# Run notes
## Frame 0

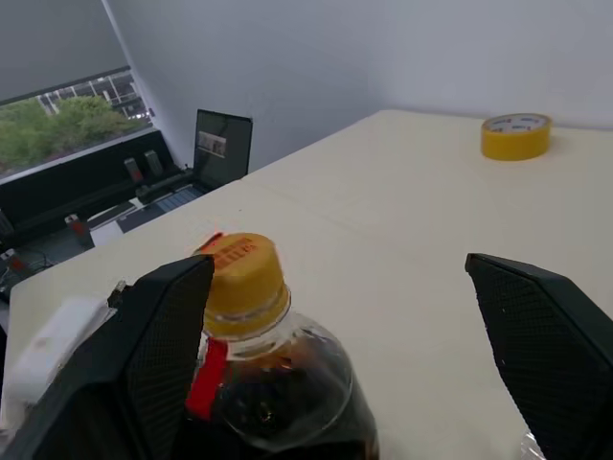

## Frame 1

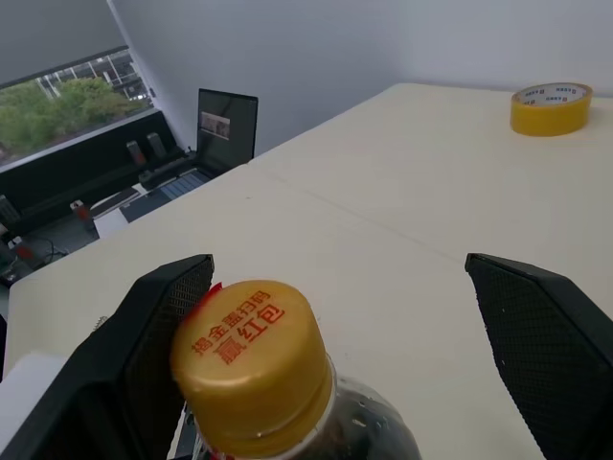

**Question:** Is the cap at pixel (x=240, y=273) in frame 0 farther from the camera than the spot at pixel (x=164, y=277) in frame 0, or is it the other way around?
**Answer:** The cap at pixel (x=240, y=273) in frame 0

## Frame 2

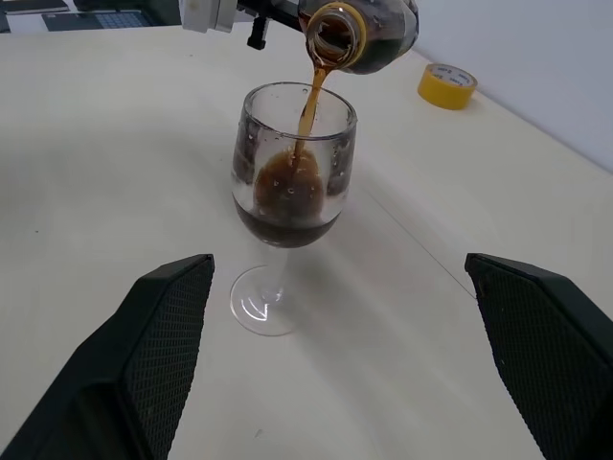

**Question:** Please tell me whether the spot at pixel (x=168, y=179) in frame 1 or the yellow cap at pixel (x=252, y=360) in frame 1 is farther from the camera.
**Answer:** The spot at pixel (x=168, y=179) in frame 1

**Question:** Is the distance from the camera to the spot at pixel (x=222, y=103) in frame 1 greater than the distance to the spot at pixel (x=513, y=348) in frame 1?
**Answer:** Yep

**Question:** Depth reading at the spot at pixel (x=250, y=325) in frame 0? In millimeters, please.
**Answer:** 104 millimetres

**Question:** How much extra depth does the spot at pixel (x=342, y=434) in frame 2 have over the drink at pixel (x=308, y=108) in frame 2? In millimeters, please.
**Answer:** 51 millimetres

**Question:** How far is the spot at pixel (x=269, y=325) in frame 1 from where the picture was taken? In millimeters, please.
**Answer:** 72 millimetres

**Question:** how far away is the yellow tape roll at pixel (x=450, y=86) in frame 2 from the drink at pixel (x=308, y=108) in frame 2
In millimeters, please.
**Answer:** 472 millimetres

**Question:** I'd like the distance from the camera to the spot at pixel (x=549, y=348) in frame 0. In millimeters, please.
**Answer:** 70 millimetres

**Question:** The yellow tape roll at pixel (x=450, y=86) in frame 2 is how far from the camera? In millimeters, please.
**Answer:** 589 millimetres

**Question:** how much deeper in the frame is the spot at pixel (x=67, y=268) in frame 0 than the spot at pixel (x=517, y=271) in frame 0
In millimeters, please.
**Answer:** 494 millimetres

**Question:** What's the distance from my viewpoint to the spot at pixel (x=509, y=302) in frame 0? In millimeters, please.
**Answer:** 83 millimetres

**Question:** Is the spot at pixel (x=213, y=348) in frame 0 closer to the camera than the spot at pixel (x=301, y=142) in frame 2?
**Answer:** Yep

